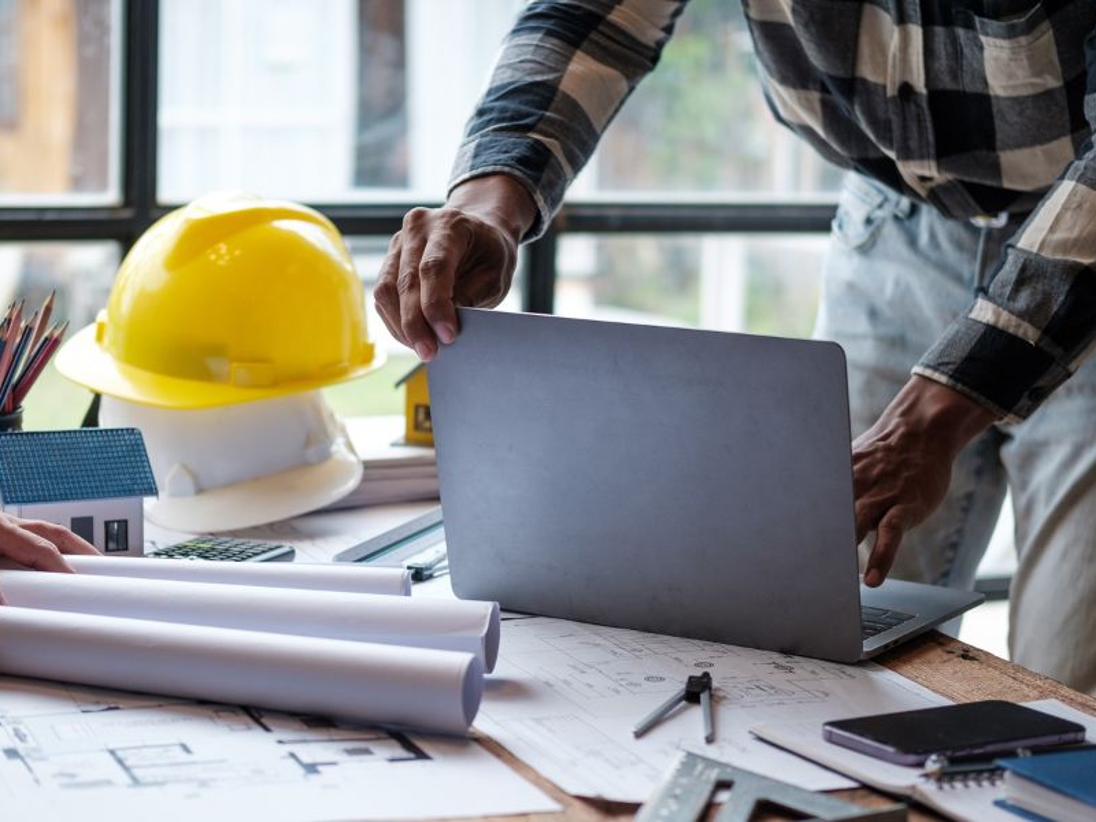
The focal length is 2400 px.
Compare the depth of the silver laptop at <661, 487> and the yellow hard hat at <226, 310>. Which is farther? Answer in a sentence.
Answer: Of the pair the silver laptop at <661, 487> and the yellow hard hat at <226, 310>, the one farther out is the yellow hard hat.
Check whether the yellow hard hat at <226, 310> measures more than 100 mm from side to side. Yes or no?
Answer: yes
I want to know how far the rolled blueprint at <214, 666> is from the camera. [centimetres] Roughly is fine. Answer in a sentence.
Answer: The rolled blueprint at <214, 666> has a depth from the camera of 161 cm.
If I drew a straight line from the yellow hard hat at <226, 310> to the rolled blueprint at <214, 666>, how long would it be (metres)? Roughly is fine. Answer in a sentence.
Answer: The segment joining the yellow hard hat at <226, 310> and the rolled blueprint at <214, 666> has a length of 0.66 m.
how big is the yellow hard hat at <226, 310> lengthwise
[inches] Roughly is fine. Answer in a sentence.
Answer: The object referred to as the yellow hard hat at <226, 310> is roughly 12 in long.
